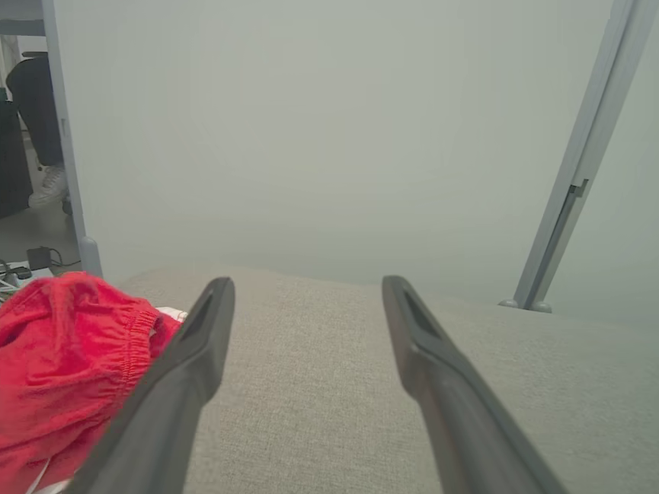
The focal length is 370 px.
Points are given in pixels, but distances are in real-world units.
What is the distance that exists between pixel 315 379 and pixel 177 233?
0.622m

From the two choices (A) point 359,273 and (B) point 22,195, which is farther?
(B) point 22,195

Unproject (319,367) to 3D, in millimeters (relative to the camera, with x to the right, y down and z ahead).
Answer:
(-9, 109, 333)

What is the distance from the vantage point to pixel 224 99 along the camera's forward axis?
0.711 m

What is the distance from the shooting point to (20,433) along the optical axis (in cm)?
19.0

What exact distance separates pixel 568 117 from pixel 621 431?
1.809ft

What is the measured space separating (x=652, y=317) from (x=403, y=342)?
0.959m

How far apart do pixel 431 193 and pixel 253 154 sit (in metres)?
0.357

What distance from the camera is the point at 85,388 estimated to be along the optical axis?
0.210 meters

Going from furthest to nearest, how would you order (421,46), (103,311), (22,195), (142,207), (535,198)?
(22,195), (142,207), (535,198), (421,46), (103,311)

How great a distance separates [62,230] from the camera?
1.488 meters

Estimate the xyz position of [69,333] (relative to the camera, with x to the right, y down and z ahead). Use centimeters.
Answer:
(-16.0, 5.3, 22.1)

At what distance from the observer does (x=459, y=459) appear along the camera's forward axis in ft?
0.197

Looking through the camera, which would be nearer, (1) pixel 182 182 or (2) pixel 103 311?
(2) pixel 103 311

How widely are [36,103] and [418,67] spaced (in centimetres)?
135.7

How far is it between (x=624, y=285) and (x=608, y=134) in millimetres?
311

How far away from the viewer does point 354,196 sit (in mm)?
751

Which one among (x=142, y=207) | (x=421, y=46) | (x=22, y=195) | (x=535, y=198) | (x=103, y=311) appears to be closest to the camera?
(x=103, y=311)

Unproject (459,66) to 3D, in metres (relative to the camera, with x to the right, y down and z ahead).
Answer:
(0.220, -0.308, 0.650)

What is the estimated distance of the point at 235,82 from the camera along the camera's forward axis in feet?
2.290

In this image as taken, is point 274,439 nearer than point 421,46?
Yes

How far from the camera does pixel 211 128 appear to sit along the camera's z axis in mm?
735

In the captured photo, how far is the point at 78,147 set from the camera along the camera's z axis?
0.781 meters
